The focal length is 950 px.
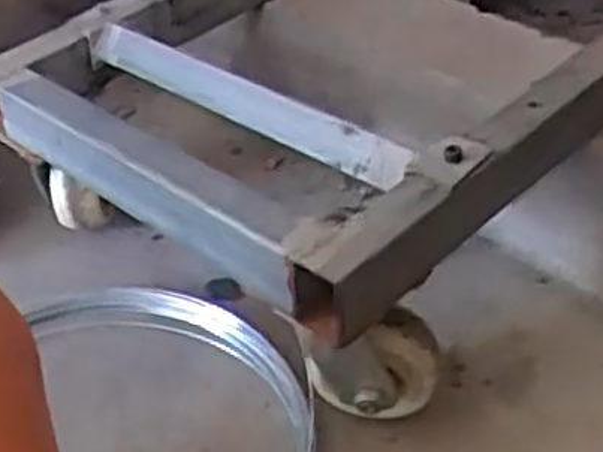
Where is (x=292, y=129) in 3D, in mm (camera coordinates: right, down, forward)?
(-7, -72, 712)

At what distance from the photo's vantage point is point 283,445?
2.370 feet

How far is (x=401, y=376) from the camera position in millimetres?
693

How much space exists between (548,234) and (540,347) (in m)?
0.105

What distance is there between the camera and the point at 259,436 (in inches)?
28.80

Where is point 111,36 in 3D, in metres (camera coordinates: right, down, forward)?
(-0.172, -0.171, 0.847)

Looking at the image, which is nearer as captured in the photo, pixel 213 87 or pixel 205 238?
pixel 205 238

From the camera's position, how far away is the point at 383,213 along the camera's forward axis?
62.4 cm

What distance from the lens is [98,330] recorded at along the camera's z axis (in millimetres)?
831

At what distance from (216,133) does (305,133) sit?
1.165ft

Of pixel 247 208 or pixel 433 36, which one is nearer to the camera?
pixel 247 208

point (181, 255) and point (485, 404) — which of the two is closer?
point (485, 404)

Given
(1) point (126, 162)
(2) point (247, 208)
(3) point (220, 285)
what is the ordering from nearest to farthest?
(2) point (247, 208) < (1) point (126, 162) < (3) point (220, 285)

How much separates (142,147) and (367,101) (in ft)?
1.067

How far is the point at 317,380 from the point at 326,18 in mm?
419

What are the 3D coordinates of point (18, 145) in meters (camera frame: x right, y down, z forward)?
(-0.244, -0.069, 0.801)

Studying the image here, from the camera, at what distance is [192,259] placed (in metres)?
0.875

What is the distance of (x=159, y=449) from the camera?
0.727 m

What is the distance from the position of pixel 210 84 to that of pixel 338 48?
0.204m

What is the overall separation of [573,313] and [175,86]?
0.388m

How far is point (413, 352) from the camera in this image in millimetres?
690

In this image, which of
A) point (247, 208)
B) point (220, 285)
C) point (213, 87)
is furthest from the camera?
point (220, 285)

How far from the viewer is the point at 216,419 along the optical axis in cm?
75.0
